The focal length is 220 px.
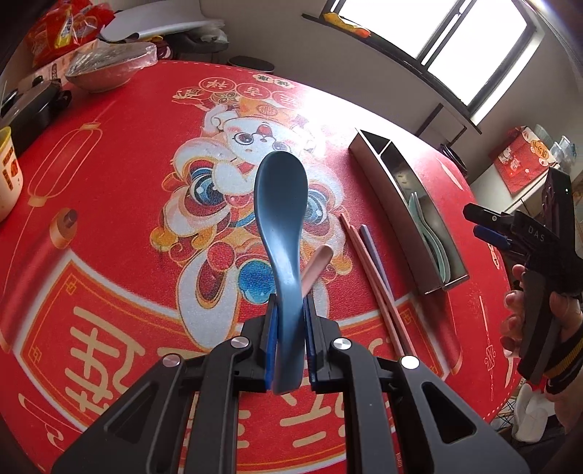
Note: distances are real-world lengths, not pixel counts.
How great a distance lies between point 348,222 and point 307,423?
214 millimetres

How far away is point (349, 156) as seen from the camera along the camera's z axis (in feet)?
1.108

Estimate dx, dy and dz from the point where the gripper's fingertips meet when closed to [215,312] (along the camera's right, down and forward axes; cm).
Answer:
(-5.6, 1.9, 2.9)

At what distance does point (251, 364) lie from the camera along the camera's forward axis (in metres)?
0.072

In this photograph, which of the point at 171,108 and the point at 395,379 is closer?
the point at 395,379

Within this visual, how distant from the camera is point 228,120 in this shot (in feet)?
0.926

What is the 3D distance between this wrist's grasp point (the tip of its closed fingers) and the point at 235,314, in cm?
5.8

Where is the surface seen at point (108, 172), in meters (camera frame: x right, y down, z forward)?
(-0.198, -0.077, 0.177)

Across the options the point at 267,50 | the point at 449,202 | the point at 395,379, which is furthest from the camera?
the point at 267,50

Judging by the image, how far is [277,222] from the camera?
128 mm

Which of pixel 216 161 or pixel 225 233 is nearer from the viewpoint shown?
pixel 225 233

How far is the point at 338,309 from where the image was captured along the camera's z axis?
0.647 ft

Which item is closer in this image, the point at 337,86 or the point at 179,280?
the point at 179,280

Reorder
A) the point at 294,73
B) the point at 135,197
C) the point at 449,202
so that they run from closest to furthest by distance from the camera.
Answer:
the point at 135,197 → the point at 449,202 → the point at 294,73

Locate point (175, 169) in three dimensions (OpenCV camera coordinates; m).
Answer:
(-0.123, -0.078, 0.210)

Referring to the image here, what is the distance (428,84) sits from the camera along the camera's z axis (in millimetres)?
924

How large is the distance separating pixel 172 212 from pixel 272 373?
16.9cm

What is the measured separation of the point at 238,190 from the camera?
0.225m

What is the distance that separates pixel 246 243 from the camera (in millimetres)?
198

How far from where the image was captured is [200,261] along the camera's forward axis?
175 mm

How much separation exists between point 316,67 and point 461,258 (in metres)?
1.178

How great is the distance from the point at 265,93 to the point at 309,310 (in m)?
0.416

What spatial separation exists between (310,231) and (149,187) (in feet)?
0.567

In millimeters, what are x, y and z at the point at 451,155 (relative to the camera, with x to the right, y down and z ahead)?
(1010, -541, 1054)

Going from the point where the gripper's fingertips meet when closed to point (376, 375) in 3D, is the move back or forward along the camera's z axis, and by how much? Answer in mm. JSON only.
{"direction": "back", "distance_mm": 70}

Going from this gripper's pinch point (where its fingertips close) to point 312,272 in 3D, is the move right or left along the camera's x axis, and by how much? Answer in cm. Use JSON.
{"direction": "right", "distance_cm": 2.0}

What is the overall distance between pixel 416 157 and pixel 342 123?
9.04 inches
